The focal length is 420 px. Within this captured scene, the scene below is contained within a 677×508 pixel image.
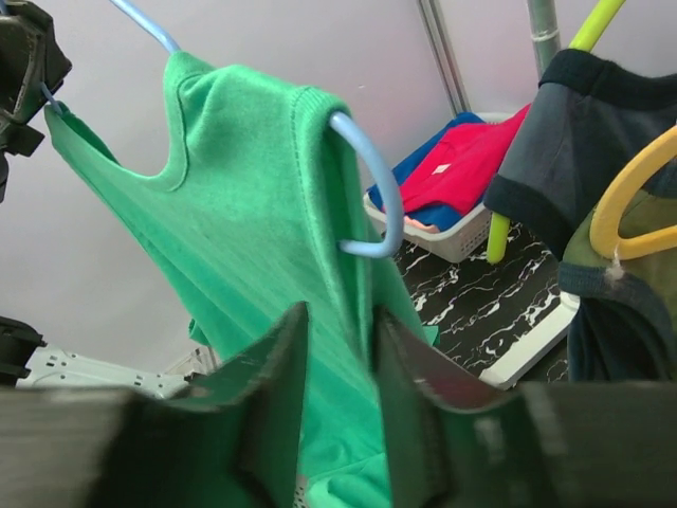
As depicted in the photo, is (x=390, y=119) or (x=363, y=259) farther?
(x=390, y=119)

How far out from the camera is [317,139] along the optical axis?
0.11m

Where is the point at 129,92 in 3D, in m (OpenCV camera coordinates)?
(-0.352, -0.274, 0.678)

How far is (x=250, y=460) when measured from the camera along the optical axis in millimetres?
59

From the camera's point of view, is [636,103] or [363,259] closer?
[363,259]

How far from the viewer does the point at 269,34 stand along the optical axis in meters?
0.73

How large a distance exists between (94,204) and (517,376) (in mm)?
730

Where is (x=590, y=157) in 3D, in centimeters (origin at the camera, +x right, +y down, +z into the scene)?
(11.9, -4.9, 19.7)

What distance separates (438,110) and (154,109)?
1.935ft

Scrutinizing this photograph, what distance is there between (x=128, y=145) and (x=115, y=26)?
0.593 feet

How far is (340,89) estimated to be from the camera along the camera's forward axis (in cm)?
82.2

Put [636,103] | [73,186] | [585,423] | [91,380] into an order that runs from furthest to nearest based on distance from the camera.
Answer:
1. [73,186]
2. [91,380]
3. [636,103]
4. [585,423]

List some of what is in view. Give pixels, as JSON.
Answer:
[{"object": "green fabric", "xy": [243, 212]}]

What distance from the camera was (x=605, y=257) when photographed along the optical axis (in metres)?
0.21

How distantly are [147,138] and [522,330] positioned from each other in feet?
2.24

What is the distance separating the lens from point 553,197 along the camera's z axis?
0.20 meters

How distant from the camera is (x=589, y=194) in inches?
8.05

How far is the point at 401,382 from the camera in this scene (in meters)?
0.08
